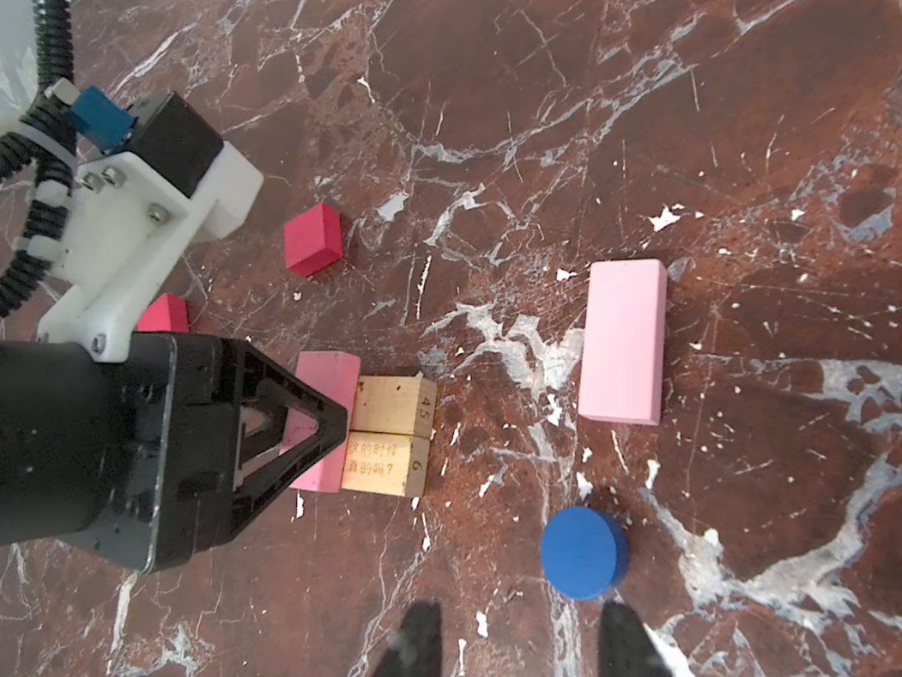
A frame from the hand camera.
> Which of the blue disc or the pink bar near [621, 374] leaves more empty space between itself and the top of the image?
the blue disc
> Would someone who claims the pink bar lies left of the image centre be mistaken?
yes
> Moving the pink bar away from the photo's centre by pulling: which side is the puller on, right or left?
right
